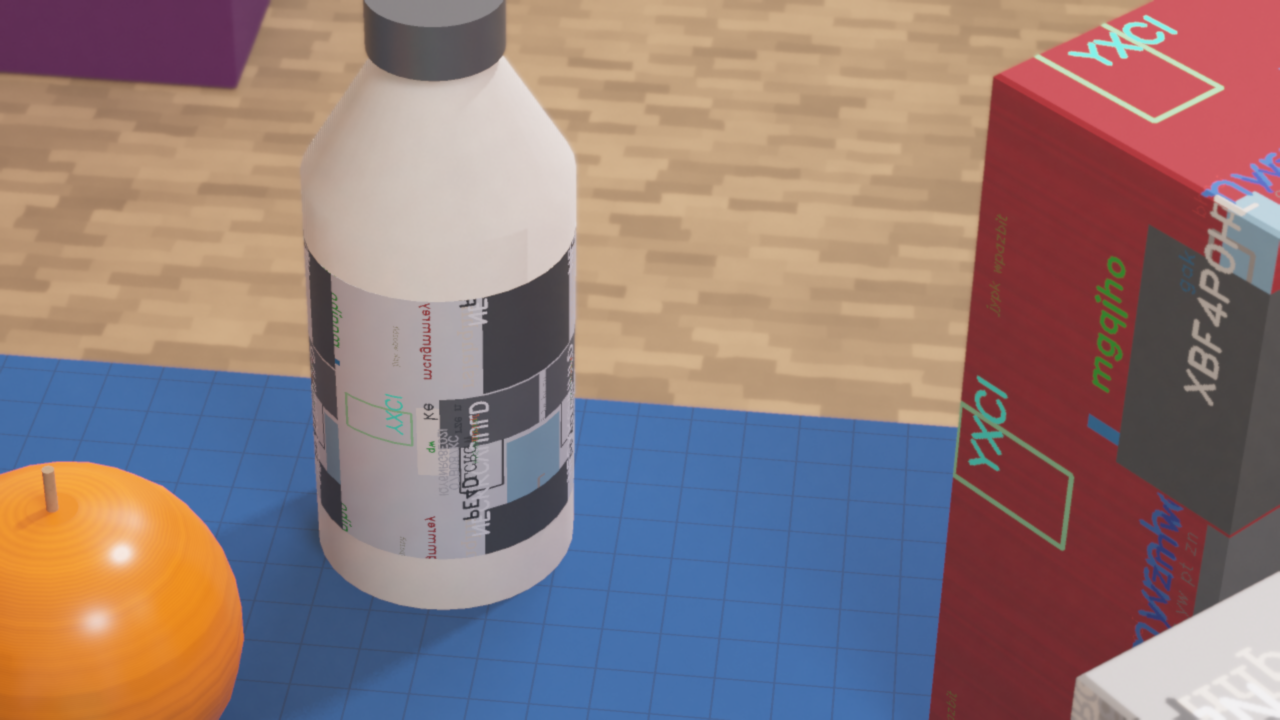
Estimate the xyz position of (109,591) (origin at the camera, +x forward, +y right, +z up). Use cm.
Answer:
(63.1, -10.6, -4.6)

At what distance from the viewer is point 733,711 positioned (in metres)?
0.696

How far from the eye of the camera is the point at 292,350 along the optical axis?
190.9cm

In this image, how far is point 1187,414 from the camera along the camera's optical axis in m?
0.573

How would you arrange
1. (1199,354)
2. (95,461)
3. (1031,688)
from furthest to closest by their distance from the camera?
1. (95,461)
2. (1031,688)
3. (1199,354)

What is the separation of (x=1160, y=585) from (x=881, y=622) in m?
0.132

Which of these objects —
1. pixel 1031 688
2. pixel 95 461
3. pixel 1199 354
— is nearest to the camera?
pixel 1199 354

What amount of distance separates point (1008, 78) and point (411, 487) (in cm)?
18.9

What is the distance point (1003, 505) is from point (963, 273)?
4.497 ft

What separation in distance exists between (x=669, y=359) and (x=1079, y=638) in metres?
1.288

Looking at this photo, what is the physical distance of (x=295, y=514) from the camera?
0.748m

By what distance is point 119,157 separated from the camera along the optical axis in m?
2.076

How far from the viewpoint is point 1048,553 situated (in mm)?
620

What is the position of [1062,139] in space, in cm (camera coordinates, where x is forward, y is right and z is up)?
(57.1, 7.6, 4.0)

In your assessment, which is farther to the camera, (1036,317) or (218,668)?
(218,668)

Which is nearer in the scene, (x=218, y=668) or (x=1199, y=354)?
(x=1199, y=354)

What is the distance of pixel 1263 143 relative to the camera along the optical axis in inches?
22.08

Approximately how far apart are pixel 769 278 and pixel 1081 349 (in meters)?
1.391

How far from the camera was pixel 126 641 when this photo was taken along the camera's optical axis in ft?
2.069

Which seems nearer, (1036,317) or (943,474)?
(1036,317)

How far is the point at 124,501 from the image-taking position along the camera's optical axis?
2.125 feet

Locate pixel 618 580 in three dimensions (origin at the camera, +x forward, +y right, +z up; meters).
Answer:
(0.731, -0.005, -0.051)

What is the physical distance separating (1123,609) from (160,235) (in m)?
1.456
